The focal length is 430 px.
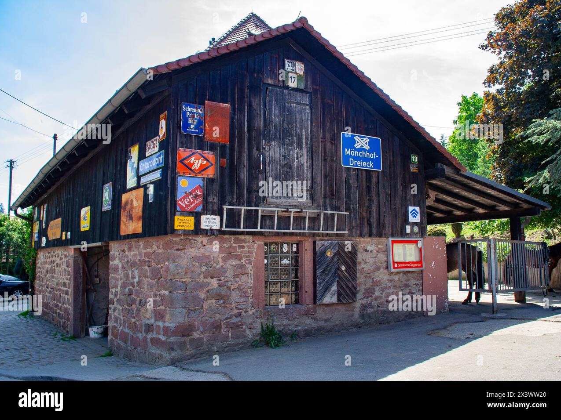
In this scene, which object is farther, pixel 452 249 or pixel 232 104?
pixel 452 249

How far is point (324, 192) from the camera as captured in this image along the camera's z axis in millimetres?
9331

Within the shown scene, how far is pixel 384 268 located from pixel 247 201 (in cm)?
403

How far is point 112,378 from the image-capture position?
22.4ft

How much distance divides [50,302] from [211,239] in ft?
34.0

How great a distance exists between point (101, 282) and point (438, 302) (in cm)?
972

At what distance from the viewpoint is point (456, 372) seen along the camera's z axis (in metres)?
5.98

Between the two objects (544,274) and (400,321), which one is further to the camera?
(544,274)

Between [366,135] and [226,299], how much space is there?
519 cm

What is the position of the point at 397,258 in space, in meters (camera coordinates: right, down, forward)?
(2.85, 1.20, 10.42)

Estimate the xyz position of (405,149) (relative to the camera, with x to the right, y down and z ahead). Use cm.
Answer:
(323, -157, 1099)

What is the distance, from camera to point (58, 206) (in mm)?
14826

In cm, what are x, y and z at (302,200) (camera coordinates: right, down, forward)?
(45, -19, 896)

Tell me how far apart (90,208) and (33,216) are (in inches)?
368

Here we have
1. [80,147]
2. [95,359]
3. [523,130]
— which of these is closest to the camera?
[95,359]

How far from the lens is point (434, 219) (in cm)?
1589

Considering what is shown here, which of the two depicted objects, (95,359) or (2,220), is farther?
(2,220)

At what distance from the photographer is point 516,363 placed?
6320 millimetres

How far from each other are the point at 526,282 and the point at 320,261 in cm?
697

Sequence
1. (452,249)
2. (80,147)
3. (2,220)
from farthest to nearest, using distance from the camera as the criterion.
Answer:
(2,220), (452,249), (80,147)

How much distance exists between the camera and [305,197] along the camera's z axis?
9.01m

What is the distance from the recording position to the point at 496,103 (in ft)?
57.2

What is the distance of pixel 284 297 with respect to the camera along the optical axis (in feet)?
28.9
